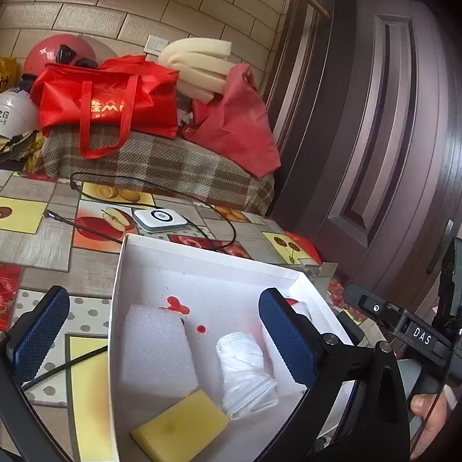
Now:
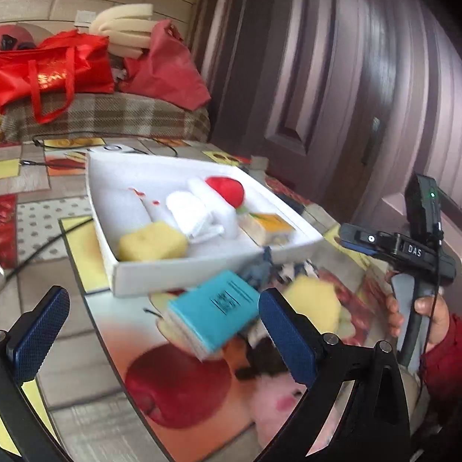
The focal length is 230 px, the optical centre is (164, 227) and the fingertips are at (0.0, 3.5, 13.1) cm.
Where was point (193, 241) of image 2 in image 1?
[235, 419]
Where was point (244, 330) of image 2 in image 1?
out of view
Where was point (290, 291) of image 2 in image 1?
out of view
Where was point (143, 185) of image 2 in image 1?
[189, 293]
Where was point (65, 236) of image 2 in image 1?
[69, 369]
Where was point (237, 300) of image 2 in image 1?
out of view
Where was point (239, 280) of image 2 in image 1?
out of view
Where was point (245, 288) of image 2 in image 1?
out of view
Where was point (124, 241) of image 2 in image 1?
[144, 430]
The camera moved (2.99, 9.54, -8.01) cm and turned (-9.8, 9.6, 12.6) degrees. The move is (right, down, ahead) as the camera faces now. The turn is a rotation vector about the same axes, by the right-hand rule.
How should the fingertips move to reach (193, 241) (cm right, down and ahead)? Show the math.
Match in image 1: (235, 419)
Lens distortion: too large to triangulate
Depth by eye ≈ 23.4 cm
Right of the camera = (x − centre x) × depth / focal length = (193 − 164) × 23.4 / 230 = 3.0 cm
Down from the camera = (y − centre y) × depth / focal length = (241 − 227) × 23.4 / 230 = 1.4 cm
Offset = (right, down, depth) − fingertips = (3.0, 1.4, 23.4) − (0.0, 3.5, 13.1) = (3.0, -2.1, 10.3) cm
Between the fingers? no
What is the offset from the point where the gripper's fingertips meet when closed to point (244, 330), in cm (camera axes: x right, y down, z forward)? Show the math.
Match in image 1: out of view, so can't triangulate
Depth by eye ≈ 16.7 cm
Right of the camera ≈ 6.6 cm
Down from the camera ≈ 8.5 cm
Offset = (right, down, depth) − fingertips = (6.6, 8.5, 16.7) − (0.0, 3.5, 13.1) = (6.6, 5.0, 3.6) cm
Between the fingers? no
